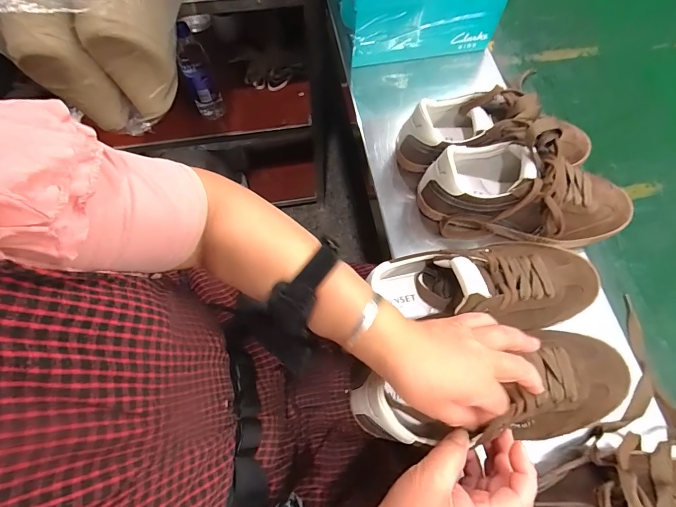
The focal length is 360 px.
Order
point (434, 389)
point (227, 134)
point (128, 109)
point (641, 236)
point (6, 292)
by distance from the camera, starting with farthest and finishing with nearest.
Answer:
point (227, 134)
point (128, 109)
point (641, 236)
point (434, 389)
point (6, 292)

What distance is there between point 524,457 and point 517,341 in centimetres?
8.5

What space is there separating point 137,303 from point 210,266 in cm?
7.7

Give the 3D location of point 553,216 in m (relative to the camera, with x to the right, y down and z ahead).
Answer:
(0.227, -0.039, 0.382)

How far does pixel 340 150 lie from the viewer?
4.152 ft

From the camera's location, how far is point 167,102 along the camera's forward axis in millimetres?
567

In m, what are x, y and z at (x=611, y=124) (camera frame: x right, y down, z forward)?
(0.426, -0.200, 0.565)

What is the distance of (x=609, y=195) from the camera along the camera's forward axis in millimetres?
414

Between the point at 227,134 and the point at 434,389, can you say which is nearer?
the point at 434,389

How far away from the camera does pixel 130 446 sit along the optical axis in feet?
0.714

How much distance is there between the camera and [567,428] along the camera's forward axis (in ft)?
1.067

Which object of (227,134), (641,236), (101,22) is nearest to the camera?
(101,22)

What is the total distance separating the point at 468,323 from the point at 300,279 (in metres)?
0.147

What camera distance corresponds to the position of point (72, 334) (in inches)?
7.59

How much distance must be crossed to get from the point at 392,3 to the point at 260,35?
682 mm

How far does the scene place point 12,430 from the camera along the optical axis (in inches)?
6.56

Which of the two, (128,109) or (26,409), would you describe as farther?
(128,109)

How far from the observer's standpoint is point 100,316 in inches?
8.18

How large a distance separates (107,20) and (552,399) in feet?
2.075

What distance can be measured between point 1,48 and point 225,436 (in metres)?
0.509

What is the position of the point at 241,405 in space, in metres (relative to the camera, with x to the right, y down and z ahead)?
(-0.088, 0.139, 0.333)

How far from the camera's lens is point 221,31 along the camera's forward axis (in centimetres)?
103.9
